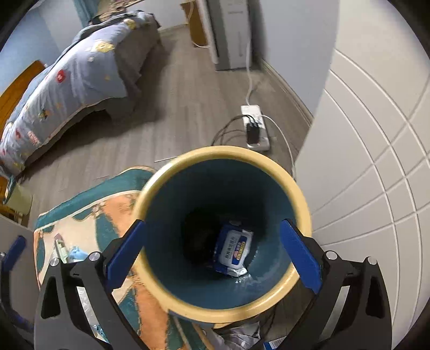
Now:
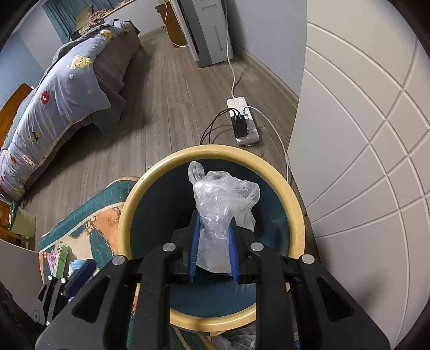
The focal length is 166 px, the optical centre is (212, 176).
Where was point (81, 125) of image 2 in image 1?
[93, 109]
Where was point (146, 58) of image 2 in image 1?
[164, 54]
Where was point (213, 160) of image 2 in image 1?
[233, 161]
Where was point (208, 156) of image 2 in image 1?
[229, 157]
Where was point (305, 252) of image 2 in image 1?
hidden
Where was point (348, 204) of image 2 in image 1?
[348, 216]
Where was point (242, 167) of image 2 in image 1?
[260, 171]
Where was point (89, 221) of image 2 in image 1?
[98, 205]
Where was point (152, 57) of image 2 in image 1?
[170, 54]
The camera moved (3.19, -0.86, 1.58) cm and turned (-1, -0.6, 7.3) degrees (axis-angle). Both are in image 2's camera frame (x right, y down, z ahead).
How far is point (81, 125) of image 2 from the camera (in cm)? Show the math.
Match in image 1: (93, 109)
Lens distortion: too large to triangulate
Depth by eye ≈ 64.7 cm
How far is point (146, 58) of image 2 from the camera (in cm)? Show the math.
Match in image 1: (164, 54)
Lens distortion: too large to triangulate
Depth by eye ≈ 122.2 cm
